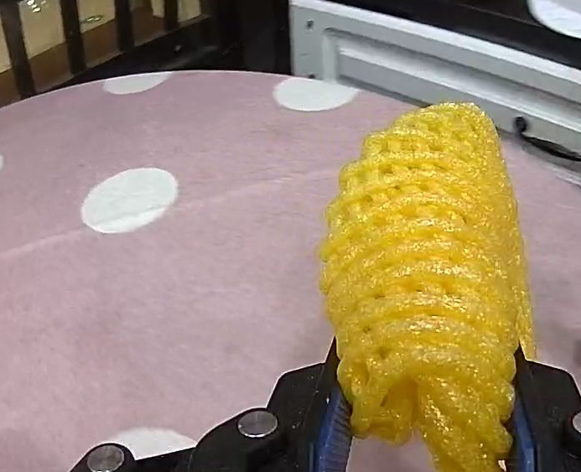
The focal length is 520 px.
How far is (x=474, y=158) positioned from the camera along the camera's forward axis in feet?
0.39

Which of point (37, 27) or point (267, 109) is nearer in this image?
point (267, 109)

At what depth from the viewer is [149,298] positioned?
27.2cm

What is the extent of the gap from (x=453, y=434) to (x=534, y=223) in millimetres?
235

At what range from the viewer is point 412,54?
1.811 ft

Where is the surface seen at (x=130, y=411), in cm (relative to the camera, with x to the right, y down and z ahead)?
(-7.7, 7.9, 22.2)

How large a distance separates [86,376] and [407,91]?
1.581ft

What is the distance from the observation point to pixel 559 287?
0.24 m

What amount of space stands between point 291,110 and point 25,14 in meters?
0.84

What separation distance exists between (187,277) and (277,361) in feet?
0.25

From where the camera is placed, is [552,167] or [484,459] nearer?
[484,459]

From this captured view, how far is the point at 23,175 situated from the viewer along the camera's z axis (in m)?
0.38

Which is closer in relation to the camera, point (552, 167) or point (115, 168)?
point (115, 168)

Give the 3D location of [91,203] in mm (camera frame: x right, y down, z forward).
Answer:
(-140, -20, 340)

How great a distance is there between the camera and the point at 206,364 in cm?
23.8

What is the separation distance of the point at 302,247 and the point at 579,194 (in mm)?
183

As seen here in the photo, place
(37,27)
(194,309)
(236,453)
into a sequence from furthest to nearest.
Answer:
1. (37,27)
2. (194,309)
3. (236,453)

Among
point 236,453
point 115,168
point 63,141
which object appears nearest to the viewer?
point 236,453

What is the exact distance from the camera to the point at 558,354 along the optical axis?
216mm

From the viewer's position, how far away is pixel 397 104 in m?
0.40

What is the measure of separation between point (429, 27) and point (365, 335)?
0.52 meters

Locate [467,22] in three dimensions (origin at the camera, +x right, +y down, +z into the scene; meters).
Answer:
(0.181, -0.230, 0.494)

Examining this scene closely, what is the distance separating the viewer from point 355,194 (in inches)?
4.66
